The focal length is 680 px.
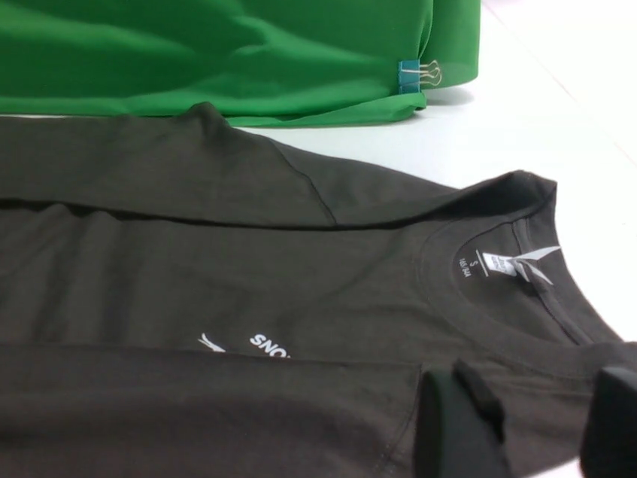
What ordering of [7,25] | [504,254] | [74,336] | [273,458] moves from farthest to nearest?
[7,25] → [504,254] → [74,336] → [273,458]

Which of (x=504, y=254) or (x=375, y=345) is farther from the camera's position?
(x=504, y=254)

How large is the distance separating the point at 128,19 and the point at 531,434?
50.9 cm

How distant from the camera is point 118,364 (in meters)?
0.368

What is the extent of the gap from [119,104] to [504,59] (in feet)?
1.498

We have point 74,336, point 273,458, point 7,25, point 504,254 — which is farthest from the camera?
point 7,25

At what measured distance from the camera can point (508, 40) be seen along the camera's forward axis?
90.4 centimetres

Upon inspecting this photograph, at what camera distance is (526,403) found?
37.0cm

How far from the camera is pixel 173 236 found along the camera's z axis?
0.483m

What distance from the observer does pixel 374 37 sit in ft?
2.137

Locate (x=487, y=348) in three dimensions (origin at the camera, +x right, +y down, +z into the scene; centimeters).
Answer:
(9.8, 6.4, 40.6)

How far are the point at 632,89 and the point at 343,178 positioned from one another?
0.375 meters

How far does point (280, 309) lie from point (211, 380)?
0.247 ft

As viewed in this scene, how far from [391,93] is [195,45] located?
19.6cm

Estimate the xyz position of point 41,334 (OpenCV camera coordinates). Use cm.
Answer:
(-16.1, 5.6, 38.9)

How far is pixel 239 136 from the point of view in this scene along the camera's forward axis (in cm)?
60.9

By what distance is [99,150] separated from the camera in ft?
1.963

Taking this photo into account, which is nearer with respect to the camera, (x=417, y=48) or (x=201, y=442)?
(x=201, y=442)

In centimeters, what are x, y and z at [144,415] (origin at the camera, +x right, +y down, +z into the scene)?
(-8.7, 8.9, 33.7)

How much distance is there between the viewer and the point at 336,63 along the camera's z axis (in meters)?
0.659

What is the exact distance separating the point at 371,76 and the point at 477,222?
22.6 cm

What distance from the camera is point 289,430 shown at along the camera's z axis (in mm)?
336
